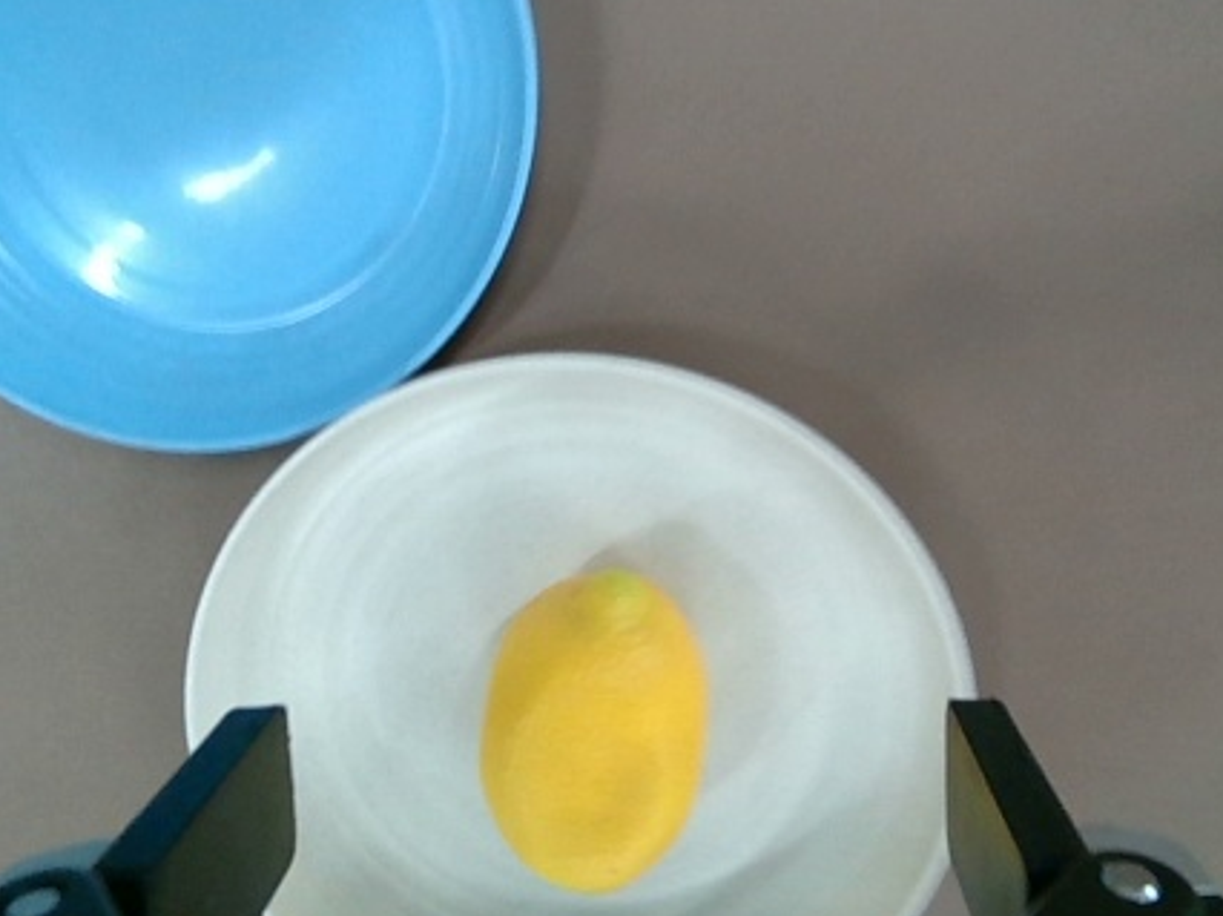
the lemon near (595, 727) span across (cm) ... 6
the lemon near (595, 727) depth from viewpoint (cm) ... 28
